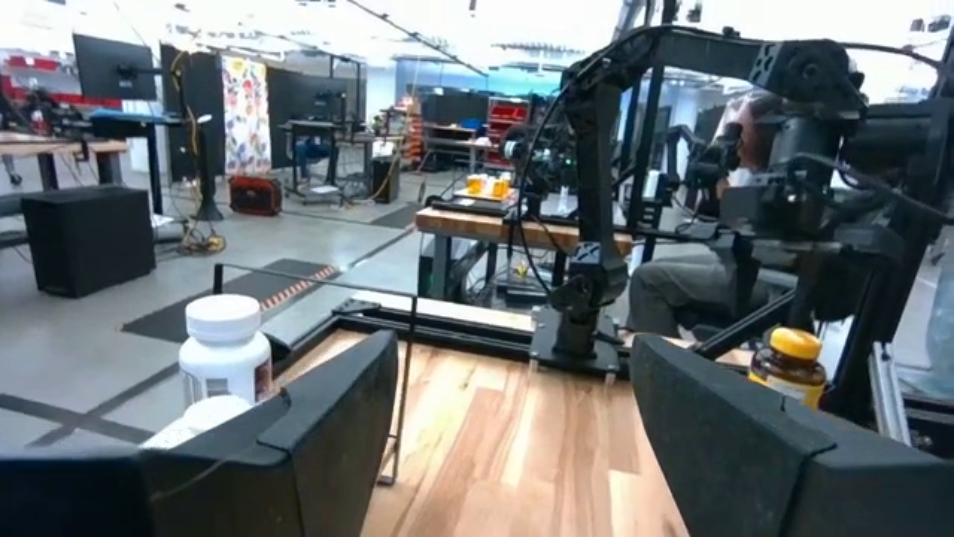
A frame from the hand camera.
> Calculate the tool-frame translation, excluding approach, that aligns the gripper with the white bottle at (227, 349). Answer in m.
Left by 0.198 m, then down by 0.120 m.
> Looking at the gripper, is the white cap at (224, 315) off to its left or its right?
Left.
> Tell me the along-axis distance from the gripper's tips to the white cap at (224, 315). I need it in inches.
Roughly 9.0 in.
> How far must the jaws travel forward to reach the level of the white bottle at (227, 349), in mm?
Roughly 217 mm.
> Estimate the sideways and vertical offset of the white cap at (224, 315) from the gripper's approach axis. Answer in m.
Left by 0.201 m, then down by 0.097 m.
